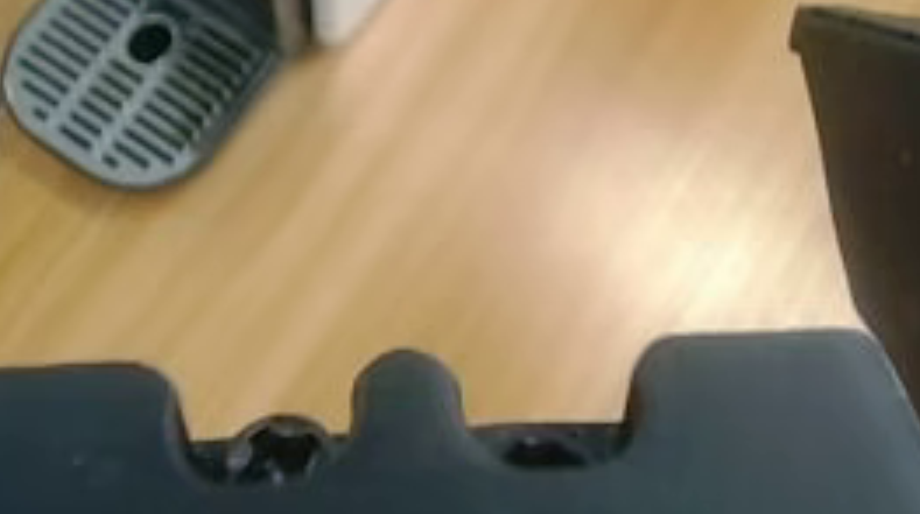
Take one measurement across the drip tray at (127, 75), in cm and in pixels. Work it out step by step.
Actual size ~ 7.9 cm
Opposite edges: (34, 18), (220, 135)
Apparent size = sqrt((220 - 34)**2 + (135 - 18)**2) = 220 px
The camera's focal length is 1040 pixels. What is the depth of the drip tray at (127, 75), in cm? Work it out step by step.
Distance = focal length * actual size / apparent size = 1040 * 7.9 / 220 = 37.3 cm
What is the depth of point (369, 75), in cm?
39.6
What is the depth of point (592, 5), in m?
0.41
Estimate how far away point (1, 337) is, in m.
0.36
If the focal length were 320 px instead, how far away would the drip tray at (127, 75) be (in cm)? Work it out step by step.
Distance = focal length * actual size / apparent size = 320 * 7.9 / 220 = 11.5 cm
